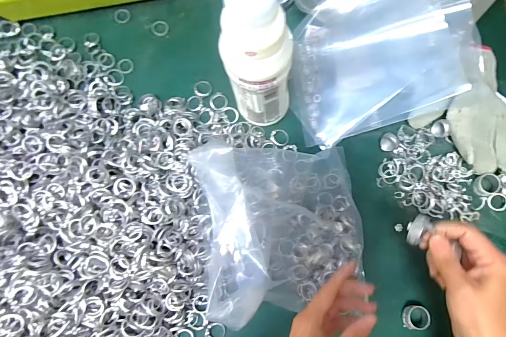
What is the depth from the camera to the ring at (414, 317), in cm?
38.8
